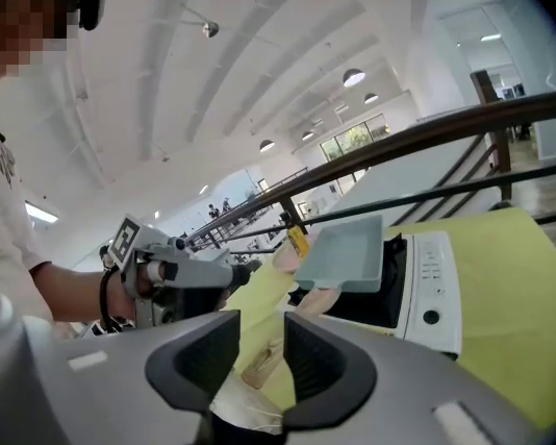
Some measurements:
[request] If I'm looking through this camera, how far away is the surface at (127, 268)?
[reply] About 14.4 centimetres.
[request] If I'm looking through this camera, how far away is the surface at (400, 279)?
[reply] About 22.8 centimetres.
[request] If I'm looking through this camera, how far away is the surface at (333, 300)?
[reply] About 21.2 centimetres.
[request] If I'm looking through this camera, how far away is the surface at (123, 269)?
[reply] About 14.1 centimetres.
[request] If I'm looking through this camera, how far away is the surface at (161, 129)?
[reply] About 307.3 centimetres.
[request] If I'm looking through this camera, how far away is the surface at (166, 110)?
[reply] About 266.5 centimetres.
